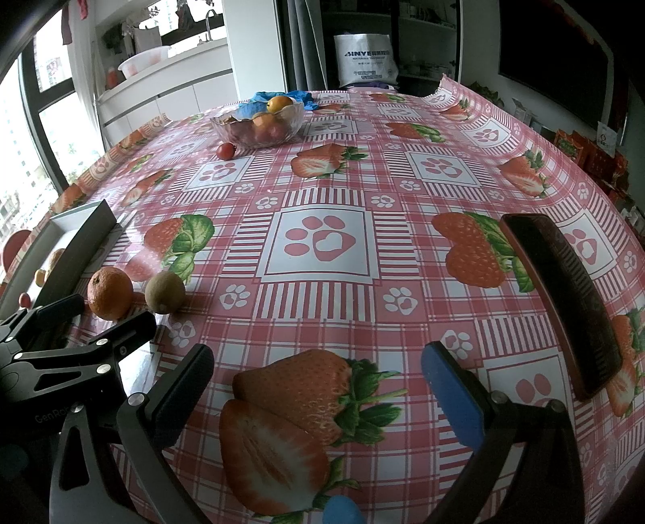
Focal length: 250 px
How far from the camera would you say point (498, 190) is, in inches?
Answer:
7.8 in
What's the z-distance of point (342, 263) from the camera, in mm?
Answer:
152 mm
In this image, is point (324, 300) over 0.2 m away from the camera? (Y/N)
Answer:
N
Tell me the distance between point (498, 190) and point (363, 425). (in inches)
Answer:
10.1 in
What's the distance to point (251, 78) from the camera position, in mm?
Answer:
944 mm
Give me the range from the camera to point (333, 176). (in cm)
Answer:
21.9 cm
